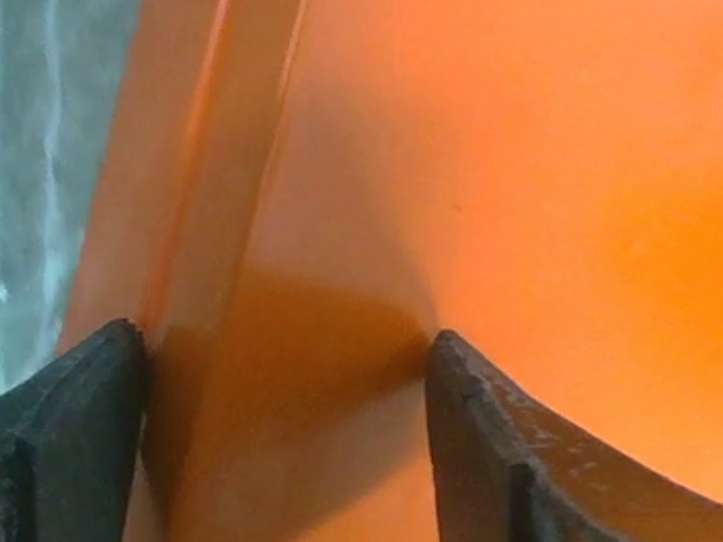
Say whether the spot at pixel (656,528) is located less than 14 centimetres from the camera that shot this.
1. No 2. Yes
2

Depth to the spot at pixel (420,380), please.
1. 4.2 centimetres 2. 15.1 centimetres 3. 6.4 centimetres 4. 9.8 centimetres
2

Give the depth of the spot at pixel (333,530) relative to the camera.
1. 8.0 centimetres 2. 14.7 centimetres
2

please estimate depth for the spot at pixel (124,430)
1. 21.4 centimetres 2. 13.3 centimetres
2

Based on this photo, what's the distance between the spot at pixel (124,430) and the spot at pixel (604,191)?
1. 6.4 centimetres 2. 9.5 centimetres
2

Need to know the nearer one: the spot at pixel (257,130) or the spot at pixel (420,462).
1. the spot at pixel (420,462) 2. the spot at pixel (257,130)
2

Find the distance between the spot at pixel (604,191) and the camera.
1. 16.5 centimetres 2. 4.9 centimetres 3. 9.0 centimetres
1

